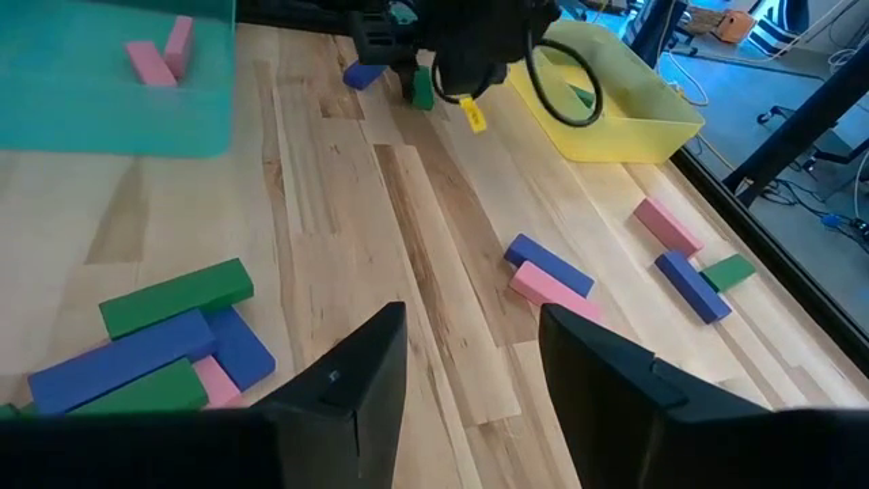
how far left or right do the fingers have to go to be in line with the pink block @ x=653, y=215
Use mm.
209 millimeters to the right
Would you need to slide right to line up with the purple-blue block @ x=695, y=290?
yes
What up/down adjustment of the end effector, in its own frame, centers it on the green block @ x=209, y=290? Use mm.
59 millimeters down
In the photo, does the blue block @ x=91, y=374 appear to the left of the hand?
yes
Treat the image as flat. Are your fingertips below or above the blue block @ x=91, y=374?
above
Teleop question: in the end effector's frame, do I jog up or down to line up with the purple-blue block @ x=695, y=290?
down
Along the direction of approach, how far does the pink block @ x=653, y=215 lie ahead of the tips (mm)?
around 350 millimeters
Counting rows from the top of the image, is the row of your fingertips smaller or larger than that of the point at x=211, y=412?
smaller
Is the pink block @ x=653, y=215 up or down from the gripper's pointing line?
down
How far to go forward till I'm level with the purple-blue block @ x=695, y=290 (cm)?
around 27.0 centimeters
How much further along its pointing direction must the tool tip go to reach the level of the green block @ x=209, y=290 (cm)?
around 13.4 centimeters
